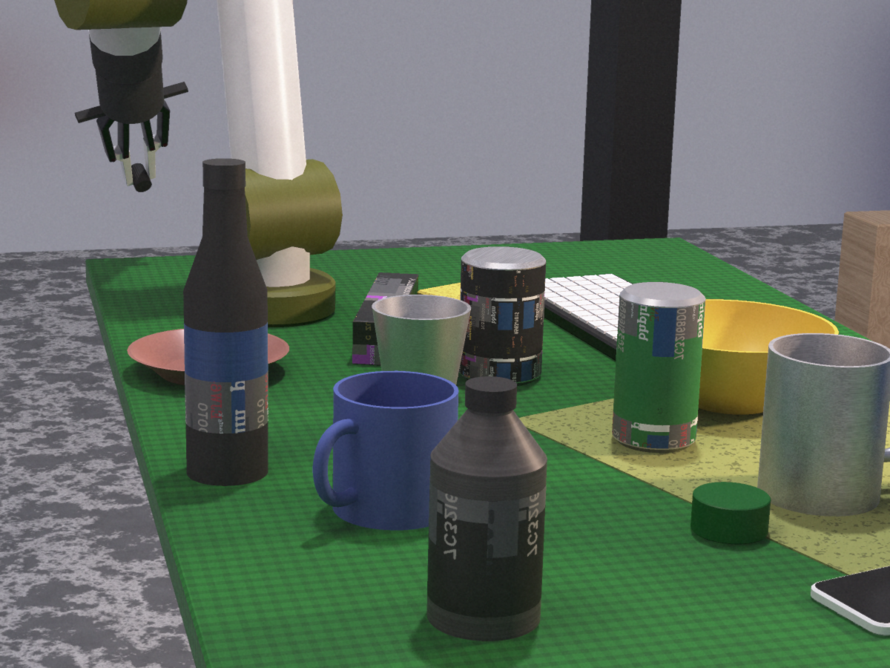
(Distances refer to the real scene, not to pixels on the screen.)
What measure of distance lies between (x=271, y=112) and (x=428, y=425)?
576 millimetres

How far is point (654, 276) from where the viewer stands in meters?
1.873

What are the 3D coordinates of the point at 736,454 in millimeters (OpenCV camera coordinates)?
(226, 93, 1302)

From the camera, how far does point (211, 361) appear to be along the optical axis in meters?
1.189

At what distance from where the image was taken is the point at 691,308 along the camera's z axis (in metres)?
1.272

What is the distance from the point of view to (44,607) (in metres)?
2.971

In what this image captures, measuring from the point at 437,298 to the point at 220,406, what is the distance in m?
0.303

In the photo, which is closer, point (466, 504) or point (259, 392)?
point (466, 504)

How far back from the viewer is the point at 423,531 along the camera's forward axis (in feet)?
3.738

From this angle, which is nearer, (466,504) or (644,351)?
(466,504)

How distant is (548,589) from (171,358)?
56.0 cm

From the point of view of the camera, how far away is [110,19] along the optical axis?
161.6 centimetres

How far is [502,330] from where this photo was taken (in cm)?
144.3

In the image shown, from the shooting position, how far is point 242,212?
3.882 feet

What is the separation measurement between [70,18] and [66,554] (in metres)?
1.766

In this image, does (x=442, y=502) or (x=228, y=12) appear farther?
(x=228, y=12)

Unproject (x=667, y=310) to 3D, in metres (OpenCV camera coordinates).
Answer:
(0.168, -0.018, 1.266)
